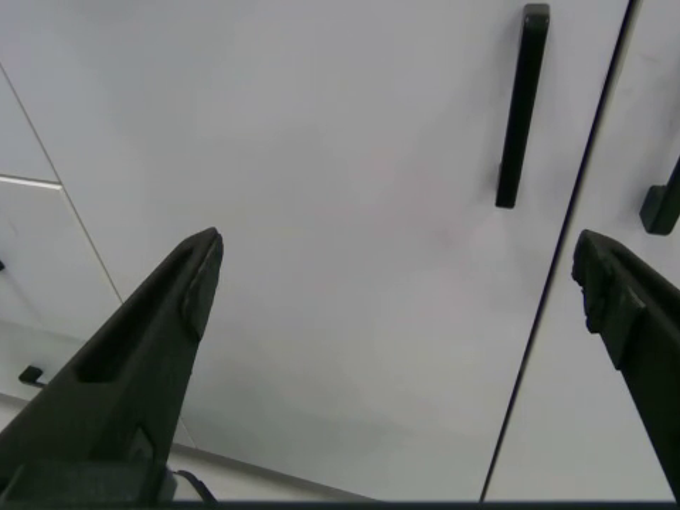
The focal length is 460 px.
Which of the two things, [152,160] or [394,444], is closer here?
[152,160]

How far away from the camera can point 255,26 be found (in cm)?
26.0

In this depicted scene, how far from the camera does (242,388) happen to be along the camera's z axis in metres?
0.519

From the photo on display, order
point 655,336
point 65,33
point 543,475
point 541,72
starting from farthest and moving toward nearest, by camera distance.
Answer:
1. point 543,475
2. point 65,33
3. point 541,72
4. point 655,336

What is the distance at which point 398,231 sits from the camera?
1.033 ft

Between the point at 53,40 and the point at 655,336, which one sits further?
the point at 53,40

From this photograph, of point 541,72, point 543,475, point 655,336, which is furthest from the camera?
point 543,475

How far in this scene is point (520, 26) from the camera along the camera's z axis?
0.218 meters

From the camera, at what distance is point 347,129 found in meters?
0.281

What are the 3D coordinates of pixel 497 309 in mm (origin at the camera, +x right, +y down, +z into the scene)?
(114, 39, 326)

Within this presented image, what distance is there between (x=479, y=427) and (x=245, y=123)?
324 mm

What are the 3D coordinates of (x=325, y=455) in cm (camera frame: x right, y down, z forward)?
(-1.7, 23.6, 54.6)

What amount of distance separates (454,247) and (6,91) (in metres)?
0.344

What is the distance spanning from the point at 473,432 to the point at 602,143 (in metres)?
0.292

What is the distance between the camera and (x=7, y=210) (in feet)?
1.488

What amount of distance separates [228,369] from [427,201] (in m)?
0.314

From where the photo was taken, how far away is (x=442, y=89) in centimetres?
24.8

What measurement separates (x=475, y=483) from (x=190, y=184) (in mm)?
404

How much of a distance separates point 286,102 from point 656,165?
0.687 ft

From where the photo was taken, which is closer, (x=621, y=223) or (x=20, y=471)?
(x=20, y=471)

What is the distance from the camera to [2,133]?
38.6 cm

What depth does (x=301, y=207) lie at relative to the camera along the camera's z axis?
33.0cm

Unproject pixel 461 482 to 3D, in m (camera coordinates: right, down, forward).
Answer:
(0.128, 0.241, 0.481)
